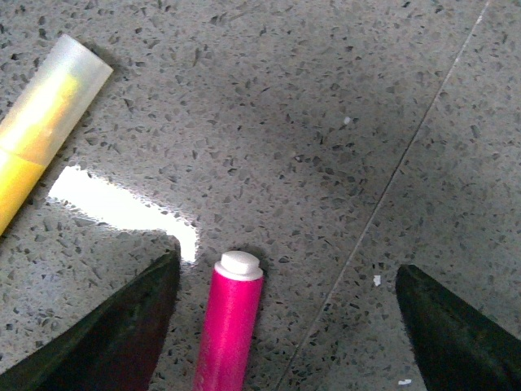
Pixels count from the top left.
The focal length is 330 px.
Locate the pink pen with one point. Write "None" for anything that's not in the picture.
(229,327)
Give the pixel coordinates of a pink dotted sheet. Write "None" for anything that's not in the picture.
None
